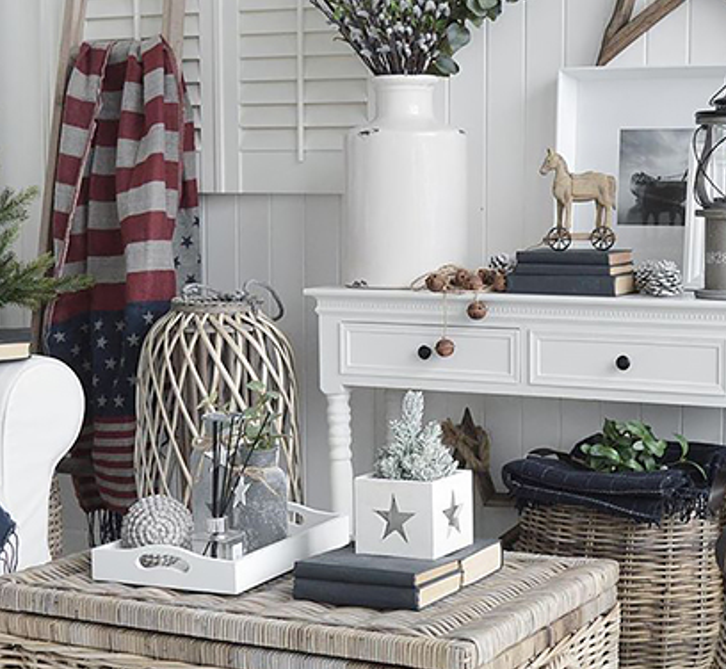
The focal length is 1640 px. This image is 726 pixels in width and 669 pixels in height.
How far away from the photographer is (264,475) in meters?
2.47

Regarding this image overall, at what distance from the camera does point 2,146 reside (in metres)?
4.39

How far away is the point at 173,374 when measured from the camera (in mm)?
3667

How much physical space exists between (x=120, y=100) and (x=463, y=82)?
2.87 feet

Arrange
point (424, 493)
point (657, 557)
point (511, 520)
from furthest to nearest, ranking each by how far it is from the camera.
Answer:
point (511, 520) → point (657, 557) → point (424, 493)

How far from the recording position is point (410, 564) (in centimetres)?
231

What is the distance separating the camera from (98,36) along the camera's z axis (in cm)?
423

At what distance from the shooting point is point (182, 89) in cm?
402

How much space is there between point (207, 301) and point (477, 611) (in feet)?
5.15

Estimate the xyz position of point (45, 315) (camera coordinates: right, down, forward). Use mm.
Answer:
(-785, -46, 4062)

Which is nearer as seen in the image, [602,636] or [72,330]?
[602,636]

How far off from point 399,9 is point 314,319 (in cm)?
87

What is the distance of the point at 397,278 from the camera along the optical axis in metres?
3.55

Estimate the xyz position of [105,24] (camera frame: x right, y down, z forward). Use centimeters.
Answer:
(-66, -80, 421)

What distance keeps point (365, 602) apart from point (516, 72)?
5.82ft

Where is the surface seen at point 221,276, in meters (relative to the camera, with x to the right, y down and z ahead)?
(-0.36, -0.15, 4.17)

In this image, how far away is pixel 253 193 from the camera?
13.4 ft

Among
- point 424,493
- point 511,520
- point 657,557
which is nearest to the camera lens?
point 424,493

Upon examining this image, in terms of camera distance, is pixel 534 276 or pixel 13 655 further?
pixel 534 276

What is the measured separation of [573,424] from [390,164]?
0.74 m

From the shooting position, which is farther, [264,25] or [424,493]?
[264,25]

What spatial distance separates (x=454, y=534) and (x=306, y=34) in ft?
6.12

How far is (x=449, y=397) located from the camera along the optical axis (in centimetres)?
387
